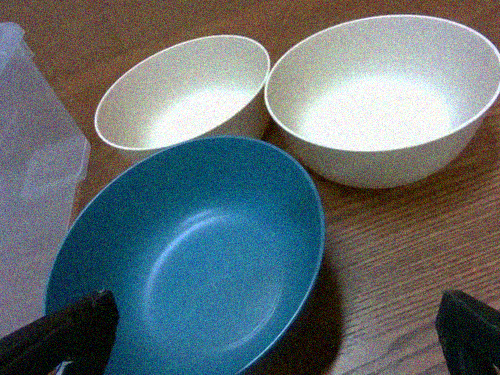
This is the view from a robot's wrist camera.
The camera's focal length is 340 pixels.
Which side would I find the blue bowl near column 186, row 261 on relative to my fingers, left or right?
left

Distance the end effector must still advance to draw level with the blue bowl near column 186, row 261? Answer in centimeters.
13.6 cm

